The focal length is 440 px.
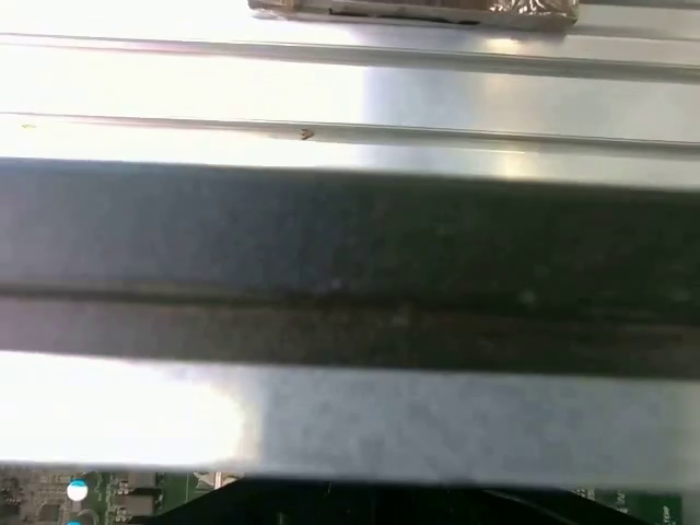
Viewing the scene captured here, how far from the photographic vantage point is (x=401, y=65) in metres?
0.21

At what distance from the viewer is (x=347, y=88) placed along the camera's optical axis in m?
0.21

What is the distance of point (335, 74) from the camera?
0.21 metres

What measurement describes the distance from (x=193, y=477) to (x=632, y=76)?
271mm

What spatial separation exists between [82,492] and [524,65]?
10.50 inches

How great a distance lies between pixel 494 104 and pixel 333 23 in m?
0.09

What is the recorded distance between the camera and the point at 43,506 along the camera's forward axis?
0.17 m

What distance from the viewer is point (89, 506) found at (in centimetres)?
16.6

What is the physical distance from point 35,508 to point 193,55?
0.21 meters

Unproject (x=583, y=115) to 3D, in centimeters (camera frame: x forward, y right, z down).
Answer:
(21.0, 11.5, -7.4)

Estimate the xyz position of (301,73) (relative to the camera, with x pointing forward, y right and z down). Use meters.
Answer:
(0.211, -0.022, -0.094)

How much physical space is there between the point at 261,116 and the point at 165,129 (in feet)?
0.15

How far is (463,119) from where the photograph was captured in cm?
21.0

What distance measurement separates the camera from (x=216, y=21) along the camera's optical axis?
211 mm

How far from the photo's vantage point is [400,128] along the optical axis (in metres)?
0.21

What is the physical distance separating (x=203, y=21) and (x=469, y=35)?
131mm

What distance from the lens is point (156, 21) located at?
0.692ft

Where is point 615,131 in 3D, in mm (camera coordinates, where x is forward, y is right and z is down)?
(209, 130, -66)
